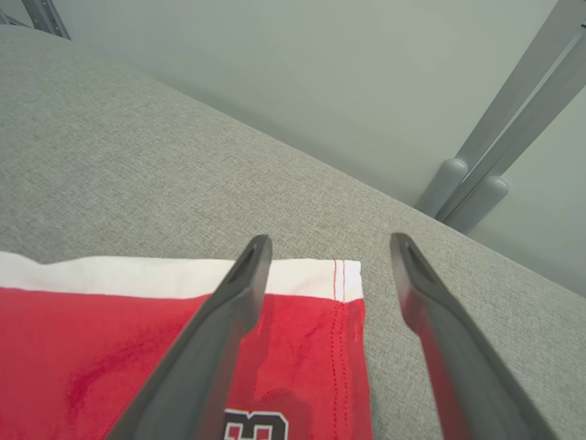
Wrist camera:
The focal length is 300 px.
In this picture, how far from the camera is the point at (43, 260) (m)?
0.18
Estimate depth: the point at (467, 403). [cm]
6
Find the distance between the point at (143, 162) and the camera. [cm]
23
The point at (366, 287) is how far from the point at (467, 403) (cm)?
13
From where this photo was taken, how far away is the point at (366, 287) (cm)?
18
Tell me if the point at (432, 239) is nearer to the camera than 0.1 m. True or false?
False.
